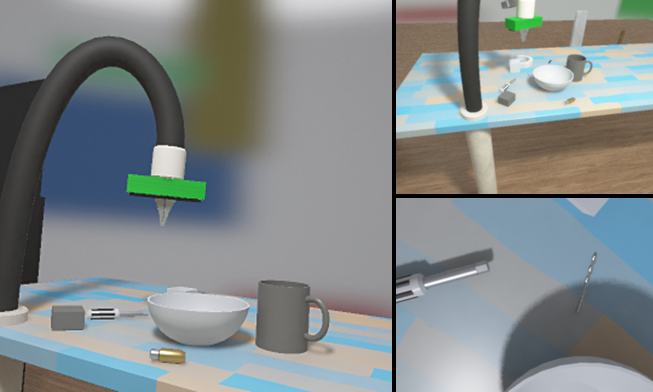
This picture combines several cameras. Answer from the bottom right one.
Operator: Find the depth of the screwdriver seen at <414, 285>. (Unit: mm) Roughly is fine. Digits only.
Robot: 276
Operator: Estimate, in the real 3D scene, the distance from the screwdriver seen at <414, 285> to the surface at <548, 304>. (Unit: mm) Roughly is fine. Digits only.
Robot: 114
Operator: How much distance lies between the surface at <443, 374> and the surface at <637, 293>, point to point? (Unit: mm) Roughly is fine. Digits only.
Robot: 191
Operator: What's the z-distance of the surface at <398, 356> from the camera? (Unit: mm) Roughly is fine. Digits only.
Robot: 315
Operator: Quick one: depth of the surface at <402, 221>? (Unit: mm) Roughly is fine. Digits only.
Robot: 280
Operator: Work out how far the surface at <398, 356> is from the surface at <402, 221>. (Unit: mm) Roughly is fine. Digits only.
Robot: 124
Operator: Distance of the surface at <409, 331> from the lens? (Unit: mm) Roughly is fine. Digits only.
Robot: 308
